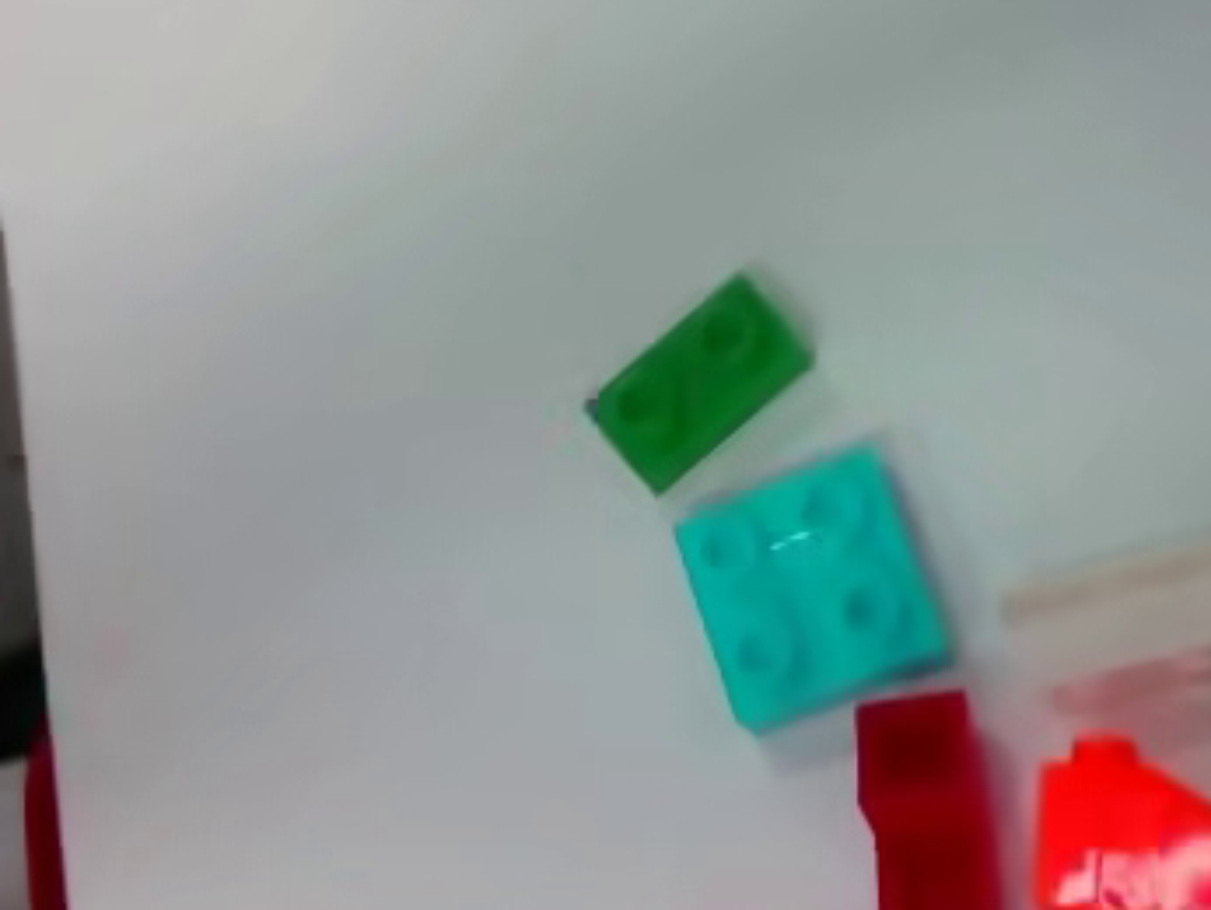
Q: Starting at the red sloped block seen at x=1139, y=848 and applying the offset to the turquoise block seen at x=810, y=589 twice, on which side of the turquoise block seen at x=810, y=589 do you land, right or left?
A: left
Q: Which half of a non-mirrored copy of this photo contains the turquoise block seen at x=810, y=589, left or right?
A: right
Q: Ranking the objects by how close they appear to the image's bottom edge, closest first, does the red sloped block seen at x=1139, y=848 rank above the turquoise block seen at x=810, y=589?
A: yes
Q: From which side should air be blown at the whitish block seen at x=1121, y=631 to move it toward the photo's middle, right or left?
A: right
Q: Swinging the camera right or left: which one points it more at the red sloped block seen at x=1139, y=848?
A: right
